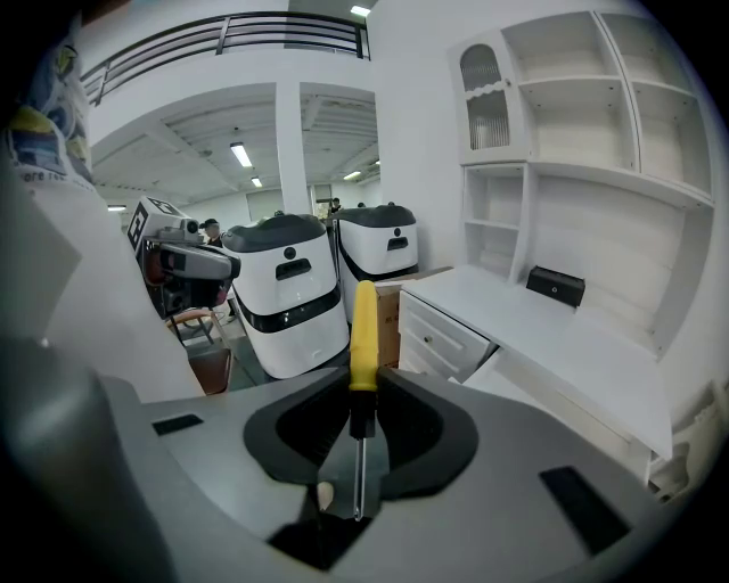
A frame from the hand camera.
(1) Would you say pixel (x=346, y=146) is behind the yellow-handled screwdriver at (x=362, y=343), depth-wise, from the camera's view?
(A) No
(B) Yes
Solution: (B)
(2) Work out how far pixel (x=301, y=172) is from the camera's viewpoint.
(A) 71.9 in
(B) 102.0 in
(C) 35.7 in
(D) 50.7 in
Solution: (D)
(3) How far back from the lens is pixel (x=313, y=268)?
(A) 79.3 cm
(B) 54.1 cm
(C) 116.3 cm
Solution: (A)
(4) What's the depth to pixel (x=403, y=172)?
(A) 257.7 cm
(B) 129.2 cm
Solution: (B)
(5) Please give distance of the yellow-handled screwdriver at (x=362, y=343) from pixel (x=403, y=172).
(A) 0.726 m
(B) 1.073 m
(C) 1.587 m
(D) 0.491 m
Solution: (C)
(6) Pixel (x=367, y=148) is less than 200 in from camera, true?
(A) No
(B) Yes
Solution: (B)
